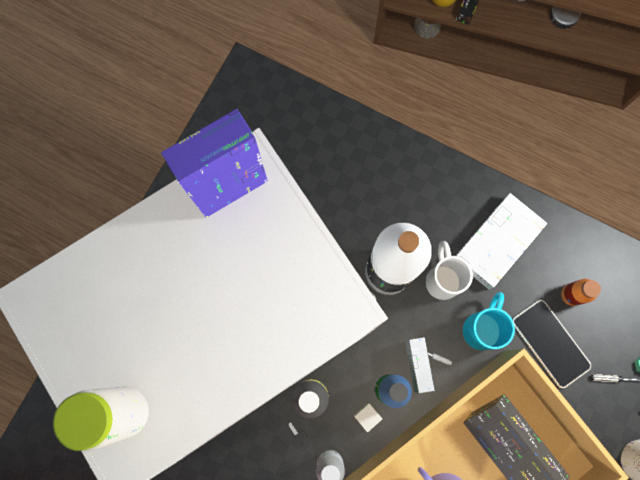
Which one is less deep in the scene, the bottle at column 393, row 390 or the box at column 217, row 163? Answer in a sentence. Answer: The box is the nearer one.
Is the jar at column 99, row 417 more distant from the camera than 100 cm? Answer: nope
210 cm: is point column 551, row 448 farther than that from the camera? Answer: nope
